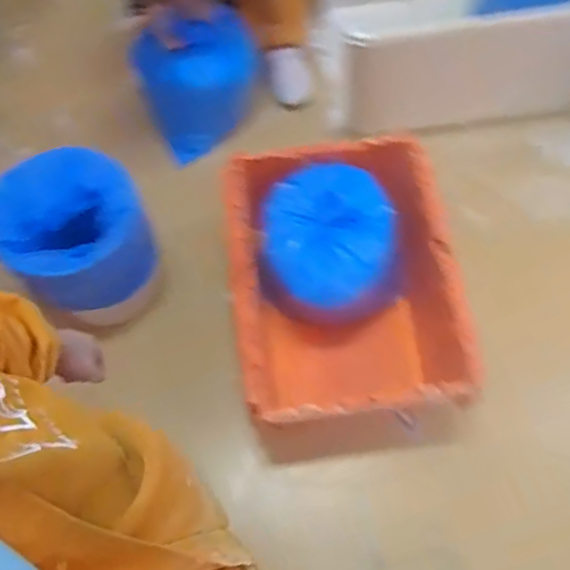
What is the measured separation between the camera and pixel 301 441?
1.513 m

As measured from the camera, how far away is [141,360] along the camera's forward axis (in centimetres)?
151.9

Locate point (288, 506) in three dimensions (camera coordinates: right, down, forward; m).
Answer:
(0.009, 0.509, 1.495)

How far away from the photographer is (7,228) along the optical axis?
4.653 ft

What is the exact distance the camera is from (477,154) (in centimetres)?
188.8

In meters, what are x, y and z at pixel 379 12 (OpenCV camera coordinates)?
(0.302, -0.868, 1.995)

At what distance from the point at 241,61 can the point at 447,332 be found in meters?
0.962

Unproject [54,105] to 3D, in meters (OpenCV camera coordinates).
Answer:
(-0.766, -0.598, 2.104)

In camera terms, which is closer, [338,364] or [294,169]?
[294,169]

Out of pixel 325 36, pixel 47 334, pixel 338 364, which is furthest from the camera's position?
pixel 325 36

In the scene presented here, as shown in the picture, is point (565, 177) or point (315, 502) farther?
point (565, 177)

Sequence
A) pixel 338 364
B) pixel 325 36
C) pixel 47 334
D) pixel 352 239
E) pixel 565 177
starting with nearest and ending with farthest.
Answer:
1. pixel 47 334
2. pixel 352 239
3. pixel 338 364
4. pixel 565 177
5. pixel 325 36

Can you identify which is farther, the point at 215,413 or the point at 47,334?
the point at 215,413

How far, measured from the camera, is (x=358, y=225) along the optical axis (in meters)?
1.393

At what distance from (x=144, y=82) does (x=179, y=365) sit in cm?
94.6

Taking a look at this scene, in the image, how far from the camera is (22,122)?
209.5 cm

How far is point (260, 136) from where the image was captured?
2005 millimetres

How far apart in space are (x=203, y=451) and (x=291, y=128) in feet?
3.369

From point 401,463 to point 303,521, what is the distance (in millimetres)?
262

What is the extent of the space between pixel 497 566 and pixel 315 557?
772 mm

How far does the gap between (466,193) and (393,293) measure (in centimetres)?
52.3

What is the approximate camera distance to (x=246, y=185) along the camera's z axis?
1.453m

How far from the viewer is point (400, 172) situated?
142.1 centimetres
